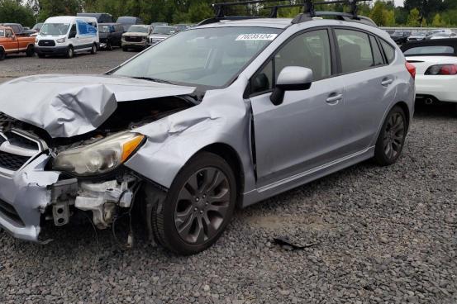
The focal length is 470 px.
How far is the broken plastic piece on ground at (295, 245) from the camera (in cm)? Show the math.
Endpoints: (272, 237), (318, 244)
Actual size: about 33.9 cm
Size in the image = sqrt((318 - 272)^2 + (244 - 237)^2) = 47 px
Distance = focal length * actual size / size in the image = 470 * 33.9 / 47 = 339.0 cm
